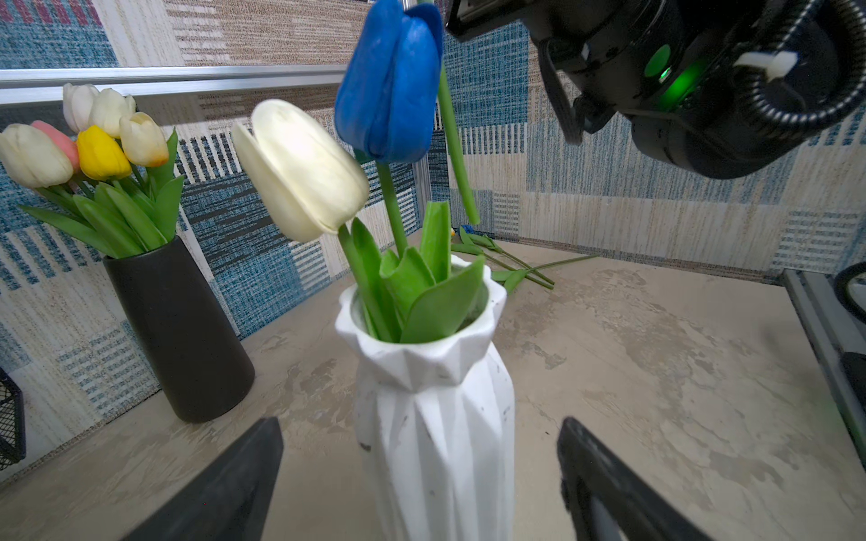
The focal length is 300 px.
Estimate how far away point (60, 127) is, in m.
0.366
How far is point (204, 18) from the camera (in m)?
0.448
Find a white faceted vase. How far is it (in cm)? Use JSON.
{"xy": [434, 393], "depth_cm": 11.5}
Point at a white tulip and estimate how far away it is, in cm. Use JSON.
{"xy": [308, 177], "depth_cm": 9.3}
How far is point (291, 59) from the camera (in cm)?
55.5
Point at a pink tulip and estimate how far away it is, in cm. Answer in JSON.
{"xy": [64, 143], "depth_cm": 26.7}
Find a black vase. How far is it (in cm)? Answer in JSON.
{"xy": [194, 350], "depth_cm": 36.0}
